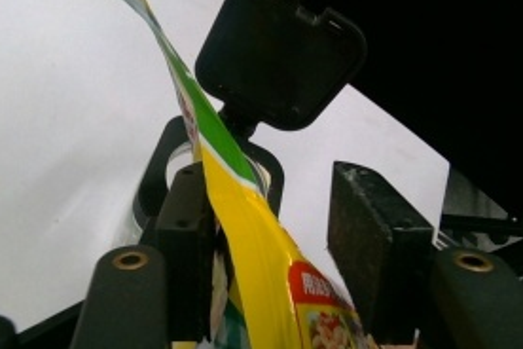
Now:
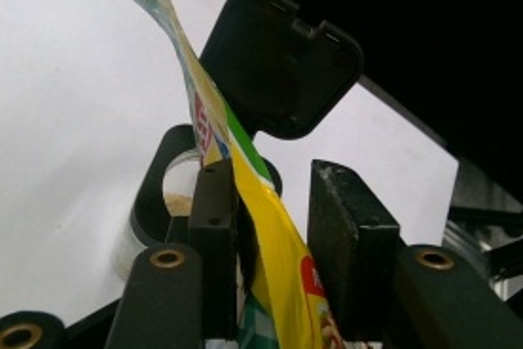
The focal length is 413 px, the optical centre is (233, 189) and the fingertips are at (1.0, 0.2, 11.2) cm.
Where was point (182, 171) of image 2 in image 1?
[185, 162]
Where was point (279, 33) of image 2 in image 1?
[283, 20]
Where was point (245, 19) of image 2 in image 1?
[249, 6]
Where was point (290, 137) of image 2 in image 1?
[292, 128]
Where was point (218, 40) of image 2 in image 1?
[222, 28]
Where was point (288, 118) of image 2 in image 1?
[290, 109]
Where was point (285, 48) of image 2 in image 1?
[288, 36]
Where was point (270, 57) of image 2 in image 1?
[272, 46]
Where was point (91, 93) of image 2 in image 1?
[89, 90]
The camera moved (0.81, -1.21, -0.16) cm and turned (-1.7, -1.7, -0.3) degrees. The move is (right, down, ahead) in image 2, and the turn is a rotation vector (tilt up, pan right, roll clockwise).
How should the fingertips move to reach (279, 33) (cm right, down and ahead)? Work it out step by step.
In image 1: (283, 20)
Lens distortion: small
Without the rotation = (283, 20) rotated by (1.7, 1.7, 0.3) degrees = (297, 5)
Parallax in y = 5 - 33 = -28 px
Pixels from centre = 5 - 189 = -184 px
Depth = (focal length · move down - pixels from centre · move ahead) / parallax = (413 · (-1.21) - (-184) · (-0.16)) / (-28) = (-499.73 - 29.44) / (-28) = -529.17 / (-28) = 18.9 cm
Right of the camera = (x - centre x) · depth / focal length = (279 - 233) · 18.9 / 413 = 2.1 cm
Down from the camera = (y - centre y) · depth / focal length = (33 - 189) · 18.9 / 413 = -7.1 cm
Offset = (right, down, depth) - fingertips = (2.1, -7.1, 18.9) - (1.0, 0.2, 11.2) = (1.1, -7.3, 7.7) cm
Would closing now pinch that exact spot? no
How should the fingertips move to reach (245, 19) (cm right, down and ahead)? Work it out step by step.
In image 1: (249, 6)
Lens distortion: small
Without the rotation = (249, 6) rotated by (1.7, 1.7, 0.3) degrees = (263, -9)
Parallax in y = -9 - 19 = -28 px
Pixels from centre = -9 - 189 = -198 px
Depth = (focal length · move down - pixels from centre · move ahead) / parallax = (413 · (-1.21) - (-198) · (-0.16)) / (-28) = (-499.73 - 31.68) / (-28) = -531.41 / (-28) = 19.0 cm
Right of the camera = (x - centre x) · depth / focal length = (245 - 233) · 19.0 / 413 = 0.6 cm
Down from the camera = (y - centre y) · depth / focal length = (19 - 189) · 19.0 / 413 = -7.8 cm
Offset = (right, down, depth) - fingertips = (0.6, -7.8, 19.0) - (1.0, 0.2, 11.2) = (-0.4, -8.0, 7.8) cm
Would closing now pinch that exact spot? no
